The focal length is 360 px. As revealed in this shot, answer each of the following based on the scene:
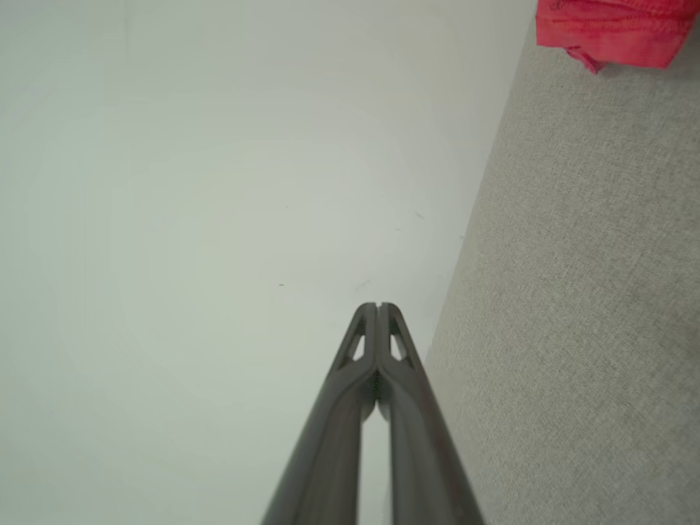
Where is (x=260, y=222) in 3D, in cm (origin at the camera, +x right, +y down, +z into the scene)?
(-16.7, -7.4, 70.6)

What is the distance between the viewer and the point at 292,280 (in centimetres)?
74.6

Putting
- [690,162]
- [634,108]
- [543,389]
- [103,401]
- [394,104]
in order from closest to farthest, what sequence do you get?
[690,162]
[634,108]
[543,389]
[394,104]
[103,401]

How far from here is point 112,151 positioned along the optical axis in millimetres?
679

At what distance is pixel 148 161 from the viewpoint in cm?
68.1

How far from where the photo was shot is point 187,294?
0.775 m

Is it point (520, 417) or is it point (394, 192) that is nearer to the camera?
point (520, 417)

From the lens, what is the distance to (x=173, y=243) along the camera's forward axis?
73.6 centimetres

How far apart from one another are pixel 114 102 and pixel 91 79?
0.046 meters

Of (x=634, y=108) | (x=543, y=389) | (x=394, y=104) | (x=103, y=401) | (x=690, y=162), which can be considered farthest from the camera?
(x=103, y=401)

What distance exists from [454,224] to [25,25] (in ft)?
2.438

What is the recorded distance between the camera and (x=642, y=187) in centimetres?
15.4

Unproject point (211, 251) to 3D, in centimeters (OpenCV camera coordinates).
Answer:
(-26.9, -2.1, 73.7)

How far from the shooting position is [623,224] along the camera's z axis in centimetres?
16.1

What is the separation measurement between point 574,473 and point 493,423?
9.3cm

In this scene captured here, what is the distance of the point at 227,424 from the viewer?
89.0cm

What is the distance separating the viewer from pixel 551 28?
195 mm

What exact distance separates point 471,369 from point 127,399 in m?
0.776

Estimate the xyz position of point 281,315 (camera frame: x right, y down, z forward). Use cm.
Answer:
(-14.5, 11.3, 78.0)

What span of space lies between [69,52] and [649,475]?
2.834ft

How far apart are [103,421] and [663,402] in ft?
3.324

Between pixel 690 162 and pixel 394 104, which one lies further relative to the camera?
pixel 394 104
